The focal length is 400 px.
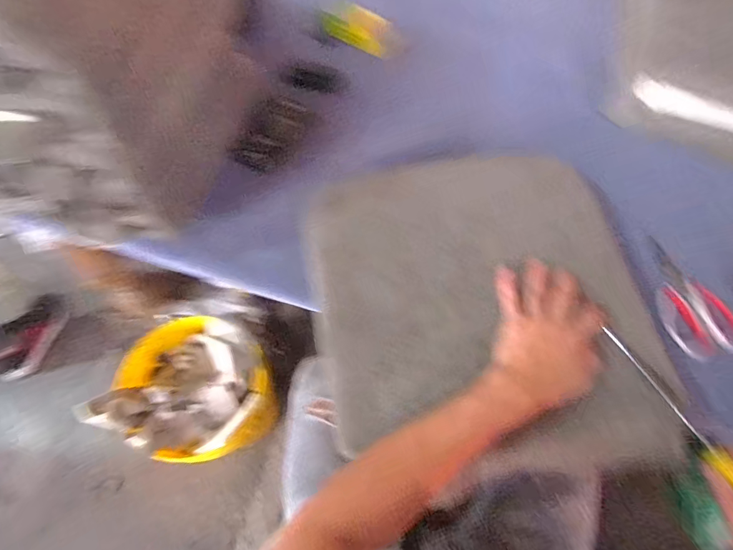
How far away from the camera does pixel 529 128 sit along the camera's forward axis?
880 millimetres

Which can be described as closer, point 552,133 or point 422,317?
point 422,317

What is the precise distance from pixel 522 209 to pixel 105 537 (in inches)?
52.90

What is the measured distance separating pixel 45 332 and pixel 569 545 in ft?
4.838

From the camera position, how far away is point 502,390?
1.458ft

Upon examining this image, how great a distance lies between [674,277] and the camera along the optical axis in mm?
611

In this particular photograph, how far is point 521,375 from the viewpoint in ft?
1.450

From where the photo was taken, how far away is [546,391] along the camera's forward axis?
44.4 centimetres

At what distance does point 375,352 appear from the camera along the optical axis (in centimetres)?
49.1

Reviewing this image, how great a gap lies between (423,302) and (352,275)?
3.99 inches

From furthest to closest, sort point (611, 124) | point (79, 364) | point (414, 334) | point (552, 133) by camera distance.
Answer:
1. point (79, 364)
2. point (552, 133)
3. point (611, 124)
4. point (414, 334)

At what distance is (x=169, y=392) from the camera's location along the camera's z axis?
0.907 metres

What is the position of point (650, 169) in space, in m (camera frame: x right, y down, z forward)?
(0.502, -0.187, 0.704)

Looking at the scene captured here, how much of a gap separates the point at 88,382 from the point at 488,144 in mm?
1368

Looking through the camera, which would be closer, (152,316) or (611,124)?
(611,124)

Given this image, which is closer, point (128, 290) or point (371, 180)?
point (371, 180)

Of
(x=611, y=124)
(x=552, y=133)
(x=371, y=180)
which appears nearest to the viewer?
(x=371, y=180)

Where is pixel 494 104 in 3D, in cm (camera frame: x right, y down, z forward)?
(29.1, -38.7, 90.4)

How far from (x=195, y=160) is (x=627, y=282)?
25.23 inches

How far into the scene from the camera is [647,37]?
1186 millimetres

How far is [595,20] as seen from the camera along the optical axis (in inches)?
27.36

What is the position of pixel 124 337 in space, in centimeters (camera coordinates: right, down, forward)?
(-81.1, 20.8, 133.6)

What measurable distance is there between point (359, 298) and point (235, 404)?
0.547 metres
